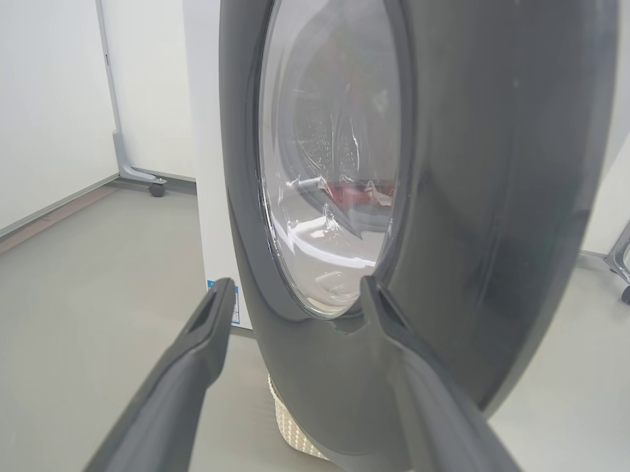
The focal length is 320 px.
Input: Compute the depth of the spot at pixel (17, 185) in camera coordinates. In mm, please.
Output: 792 mm.
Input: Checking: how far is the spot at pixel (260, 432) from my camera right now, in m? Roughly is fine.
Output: 0.49 m.
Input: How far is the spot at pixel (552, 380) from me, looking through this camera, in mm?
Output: 736 mm.
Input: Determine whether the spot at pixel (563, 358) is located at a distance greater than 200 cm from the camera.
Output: No.
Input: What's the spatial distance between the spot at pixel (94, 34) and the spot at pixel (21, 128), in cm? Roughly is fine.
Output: 37 cm.
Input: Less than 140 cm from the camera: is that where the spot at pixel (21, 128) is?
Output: Yes.
